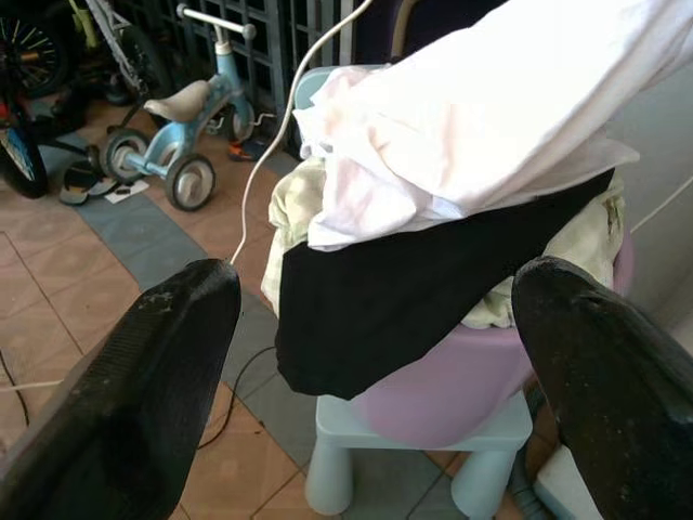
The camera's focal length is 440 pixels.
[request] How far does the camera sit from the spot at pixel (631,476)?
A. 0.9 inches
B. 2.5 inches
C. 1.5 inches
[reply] B
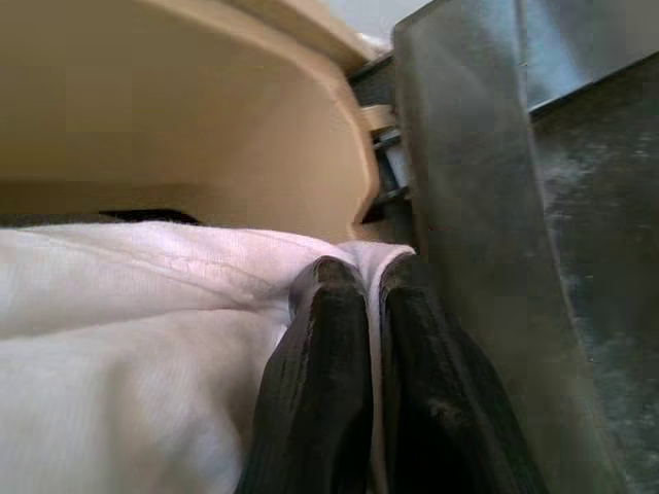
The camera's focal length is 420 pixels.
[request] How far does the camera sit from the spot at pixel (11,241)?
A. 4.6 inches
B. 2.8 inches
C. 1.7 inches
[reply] B
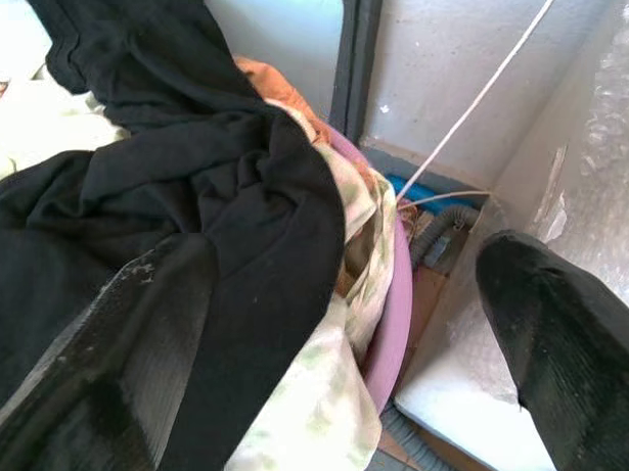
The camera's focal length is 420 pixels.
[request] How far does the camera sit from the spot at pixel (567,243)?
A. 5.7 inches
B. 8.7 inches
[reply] B
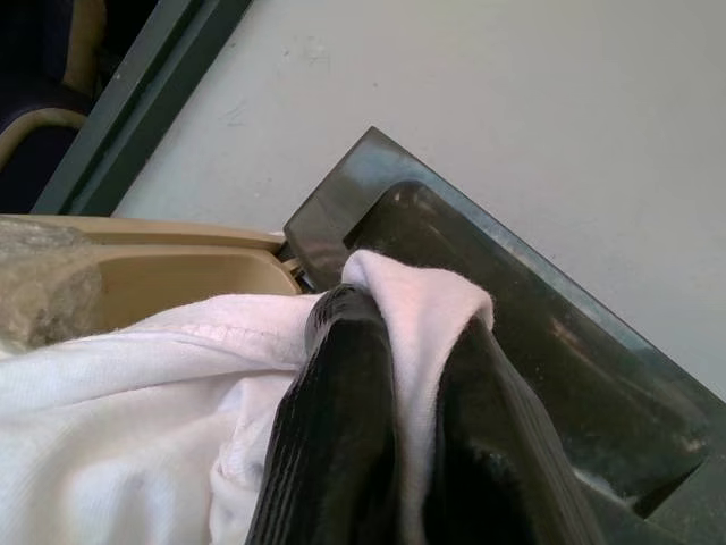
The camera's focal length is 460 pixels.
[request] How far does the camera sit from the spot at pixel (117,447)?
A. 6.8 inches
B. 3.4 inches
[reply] B
